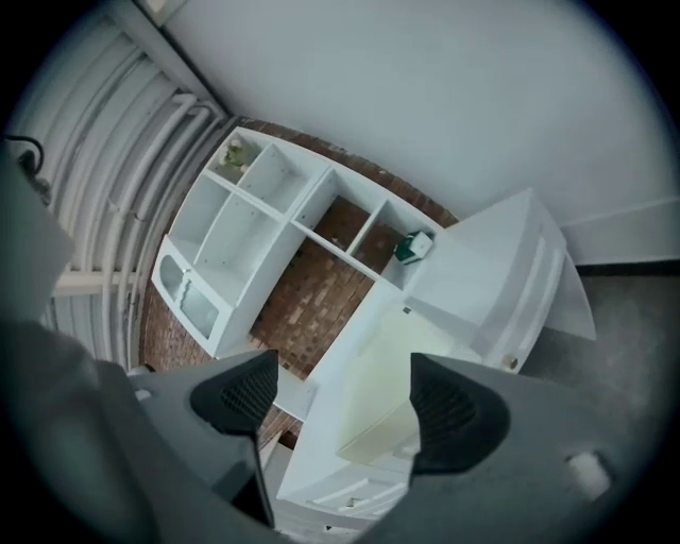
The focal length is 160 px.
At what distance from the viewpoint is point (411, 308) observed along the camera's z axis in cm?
44.1

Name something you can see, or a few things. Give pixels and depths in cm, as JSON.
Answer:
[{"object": "small plant", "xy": [234, 157], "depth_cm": 65.1}]

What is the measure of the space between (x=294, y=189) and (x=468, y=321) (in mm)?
968

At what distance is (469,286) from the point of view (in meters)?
0.260

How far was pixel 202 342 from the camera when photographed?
1.975ft

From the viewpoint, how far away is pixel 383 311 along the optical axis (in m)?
0.765

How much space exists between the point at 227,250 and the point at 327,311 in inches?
26.29

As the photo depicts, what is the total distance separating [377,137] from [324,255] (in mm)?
705

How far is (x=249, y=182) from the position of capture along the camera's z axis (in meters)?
0.658

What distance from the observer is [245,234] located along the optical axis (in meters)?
0.858

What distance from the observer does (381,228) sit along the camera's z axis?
88.3 cm

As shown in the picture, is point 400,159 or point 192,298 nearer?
point 192,298

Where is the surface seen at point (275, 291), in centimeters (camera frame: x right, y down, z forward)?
(-38.4, 11.9, 91.7)

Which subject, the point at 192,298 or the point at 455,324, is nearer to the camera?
the point at 455,324

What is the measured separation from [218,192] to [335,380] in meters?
1.289

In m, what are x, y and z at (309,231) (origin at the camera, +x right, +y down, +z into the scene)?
(-0.113, -0.151, 0.584)

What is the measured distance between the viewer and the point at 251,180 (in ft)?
2.174
